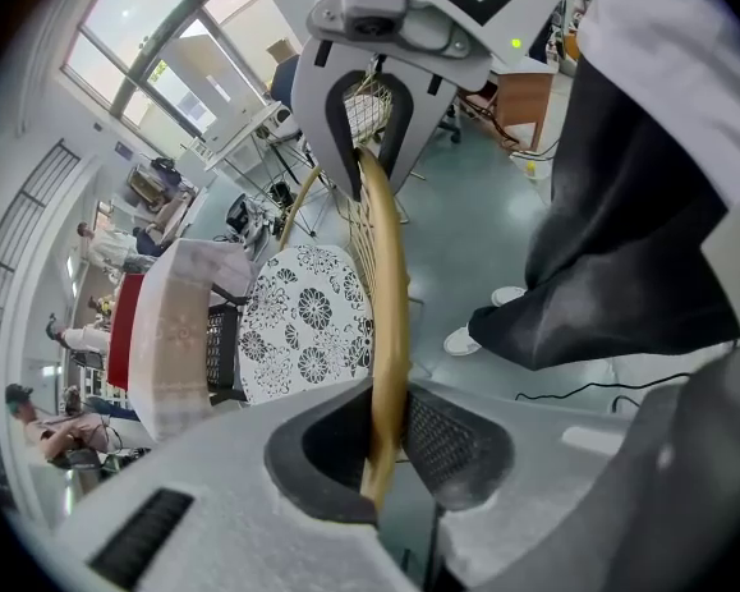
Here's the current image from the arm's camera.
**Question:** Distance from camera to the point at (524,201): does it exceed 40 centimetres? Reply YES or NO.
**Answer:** YES.

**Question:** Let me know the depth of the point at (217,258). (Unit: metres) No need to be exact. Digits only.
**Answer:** 0.60

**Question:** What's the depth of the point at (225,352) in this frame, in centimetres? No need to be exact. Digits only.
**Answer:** 75

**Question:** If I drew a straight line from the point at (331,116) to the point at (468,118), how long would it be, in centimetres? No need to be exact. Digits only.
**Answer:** 175

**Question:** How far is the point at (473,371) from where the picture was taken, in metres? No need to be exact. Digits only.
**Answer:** 0.69

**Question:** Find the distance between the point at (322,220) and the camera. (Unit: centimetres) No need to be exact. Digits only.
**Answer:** 121

